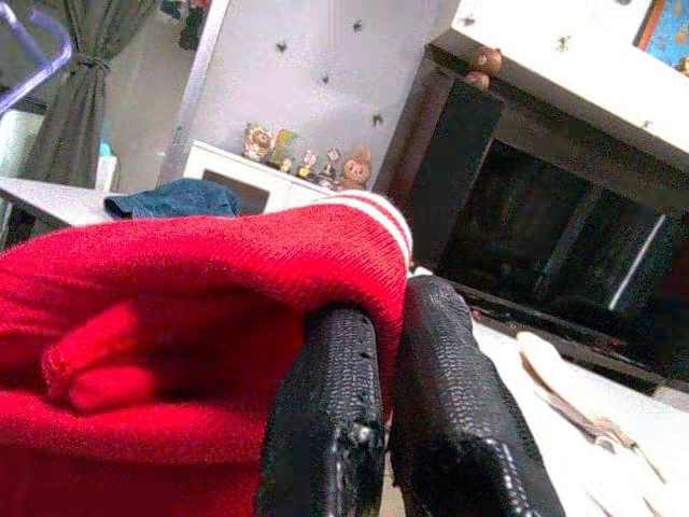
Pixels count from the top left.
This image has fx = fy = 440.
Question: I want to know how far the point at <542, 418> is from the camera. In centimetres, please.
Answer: It's 52.0 centimetres away.

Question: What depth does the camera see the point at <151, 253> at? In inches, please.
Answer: About 3.3 inches from the camera.

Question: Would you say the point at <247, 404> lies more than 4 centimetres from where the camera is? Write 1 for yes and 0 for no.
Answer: 1

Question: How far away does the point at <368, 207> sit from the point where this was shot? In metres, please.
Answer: It's about 0.091 metres away.

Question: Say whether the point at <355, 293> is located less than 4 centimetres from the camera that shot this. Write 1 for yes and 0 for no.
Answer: 0

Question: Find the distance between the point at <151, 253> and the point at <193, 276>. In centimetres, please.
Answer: Straight line: 1.0 centimetres.

